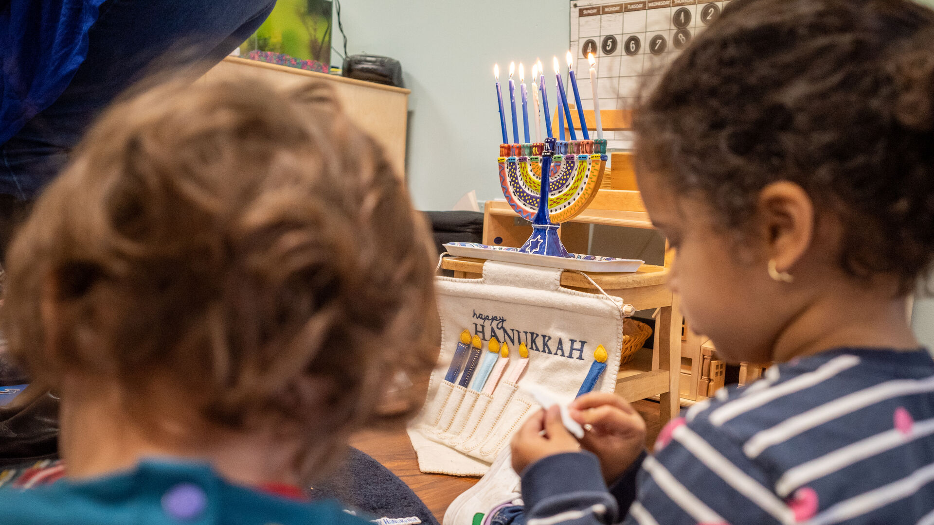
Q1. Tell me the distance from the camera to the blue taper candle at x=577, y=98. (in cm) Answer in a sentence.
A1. The camera is 118.0 centimeters from the blue taper candle at x=577, y=98.

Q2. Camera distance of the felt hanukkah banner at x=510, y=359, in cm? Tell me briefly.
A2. Depth: 121.6 centimeters.

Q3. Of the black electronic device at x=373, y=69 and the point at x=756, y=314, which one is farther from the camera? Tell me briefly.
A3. The black electronic device at x=373, y=69 is further away.

